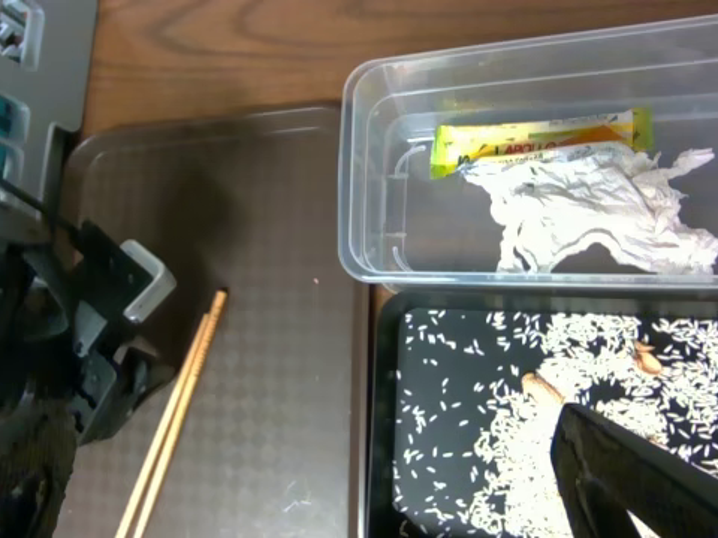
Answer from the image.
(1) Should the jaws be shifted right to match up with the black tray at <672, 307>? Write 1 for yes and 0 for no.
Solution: 1
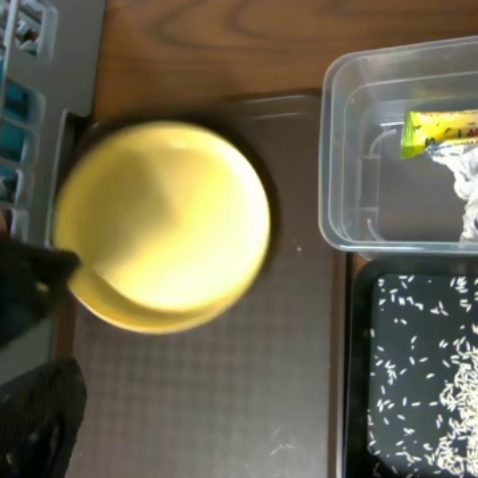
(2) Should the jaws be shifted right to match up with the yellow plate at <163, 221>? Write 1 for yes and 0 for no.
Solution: 0
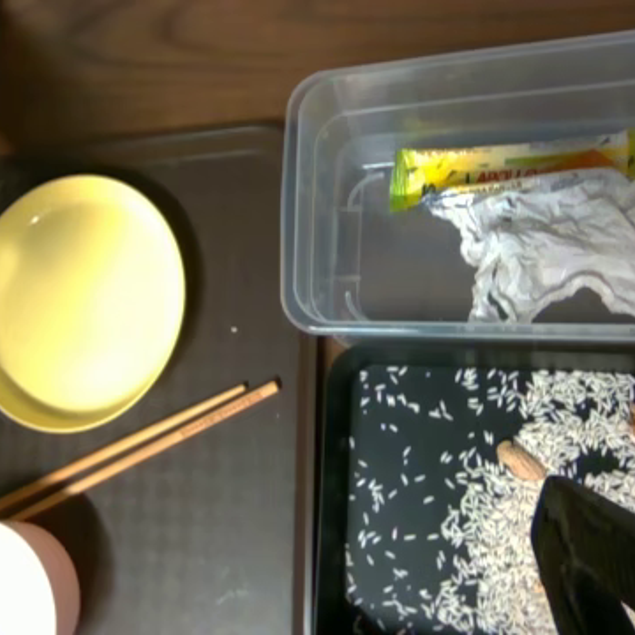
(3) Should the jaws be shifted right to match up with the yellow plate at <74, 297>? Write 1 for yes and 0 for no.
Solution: 0
